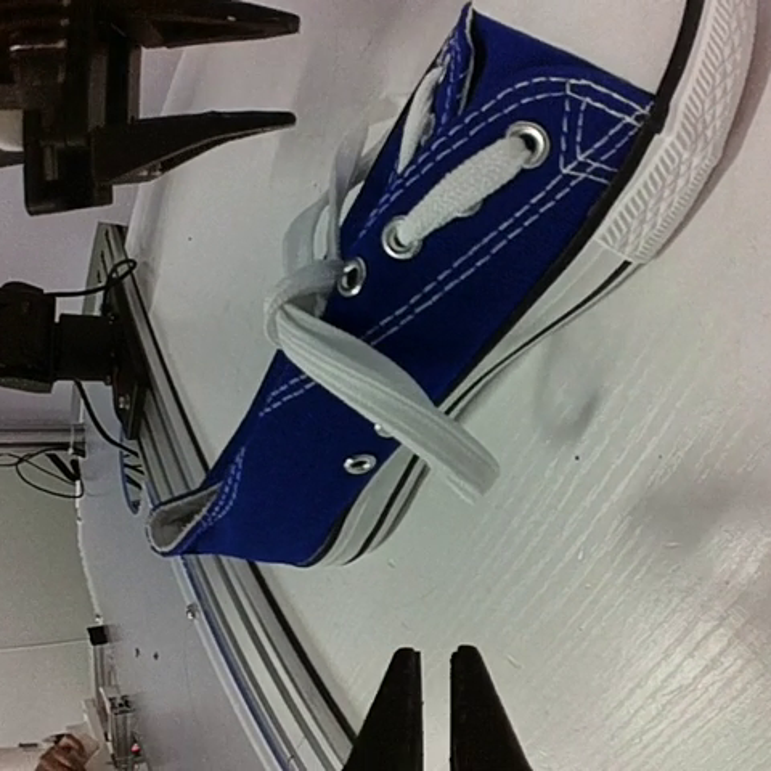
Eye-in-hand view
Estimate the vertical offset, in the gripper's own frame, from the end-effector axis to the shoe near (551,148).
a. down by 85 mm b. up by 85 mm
b.
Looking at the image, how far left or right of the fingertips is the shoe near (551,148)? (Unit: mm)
Right by 20 mm.
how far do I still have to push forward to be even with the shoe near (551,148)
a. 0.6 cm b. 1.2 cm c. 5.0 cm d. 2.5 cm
c.
